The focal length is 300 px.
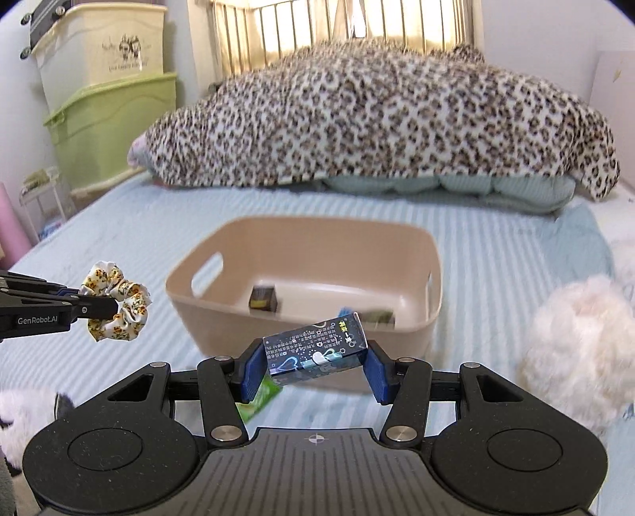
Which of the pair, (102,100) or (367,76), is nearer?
(367,76)

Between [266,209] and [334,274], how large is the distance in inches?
13.39

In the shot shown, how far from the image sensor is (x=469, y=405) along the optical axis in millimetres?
66

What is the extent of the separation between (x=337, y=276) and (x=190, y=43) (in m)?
1.600

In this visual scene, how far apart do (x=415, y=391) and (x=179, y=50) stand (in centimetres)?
184.3

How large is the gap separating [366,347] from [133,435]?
0.096 meters

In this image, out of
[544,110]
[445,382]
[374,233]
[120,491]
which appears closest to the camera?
[120,491]

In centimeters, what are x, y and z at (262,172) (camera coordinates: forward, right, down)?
(76.6, -14.9, -28.9)

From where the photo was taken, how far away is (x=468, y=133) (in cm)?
54.0

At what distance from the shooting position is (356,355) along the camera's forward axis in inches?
4.87

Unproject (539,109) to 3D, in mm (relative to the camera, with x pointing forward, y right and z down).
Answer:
(440, 497, -378)

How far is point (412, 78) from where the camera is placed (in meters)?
0.564

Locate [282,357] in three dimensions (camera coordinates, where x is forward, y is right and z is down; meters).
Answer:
(0.126, -0.015, 0.034)

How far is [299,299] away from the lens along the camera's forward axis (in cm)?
44.5

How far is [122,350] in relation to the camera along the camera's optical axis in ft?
1.208

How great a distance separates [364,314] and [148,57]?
158.9cm

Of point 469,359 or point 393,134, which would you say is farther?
point 393,134

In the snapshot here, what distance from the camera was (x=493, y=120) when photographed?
502 mm

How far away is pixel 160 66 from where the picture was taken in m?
1.093

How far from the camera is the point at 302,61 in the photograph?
113.4 centimetres

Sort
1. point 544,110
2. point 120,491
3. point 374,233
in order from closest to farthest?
point 120,491 < point 374,233 < point 544,110

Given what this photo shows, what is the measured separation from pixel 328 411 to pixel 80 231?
94.8cm
